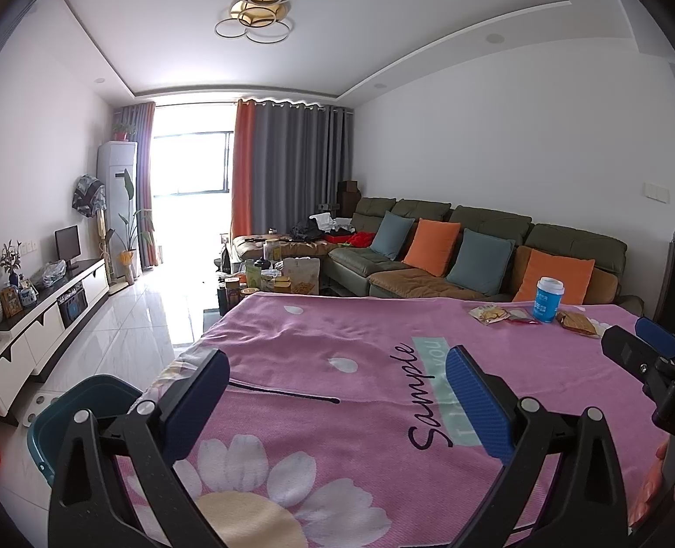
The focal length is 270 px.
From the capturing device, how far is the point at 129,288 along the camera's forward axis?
2.262 meters

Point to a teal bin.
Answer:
(67,416)

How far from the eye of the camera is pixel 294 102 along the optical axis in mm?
3131

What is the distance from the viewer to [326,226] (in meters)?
2.844

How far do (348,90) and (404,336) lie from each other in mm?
3519

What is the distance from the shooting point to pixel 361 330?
1.183 feet

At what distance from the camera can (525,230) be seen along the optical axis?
4.452 ft

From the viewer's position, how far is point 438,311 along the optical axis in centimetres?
41.8

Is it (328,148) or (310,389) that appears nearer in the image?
(310,389)

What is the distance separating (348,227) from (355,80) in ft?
5.967

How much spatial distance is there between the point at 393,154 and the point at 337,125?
120.0cm

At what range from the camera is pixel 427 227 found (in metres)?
1.861

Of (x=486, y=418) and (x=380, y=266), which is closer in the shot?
(x=486, y=418)

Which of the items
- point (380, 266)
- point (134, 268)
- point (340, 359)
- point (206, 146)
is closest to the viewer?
point (340, 359)

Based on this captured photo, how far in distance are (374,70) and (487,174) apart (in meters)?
1.703

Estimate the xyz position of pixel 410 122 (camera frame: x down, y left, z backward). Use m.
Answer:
(-1.610, -0.778, -2.466)

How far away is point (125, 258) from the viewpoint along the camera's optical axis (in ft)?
7.523

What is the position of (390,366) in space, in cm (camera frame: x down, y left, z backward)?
(10.1, -5.8, -27.9)
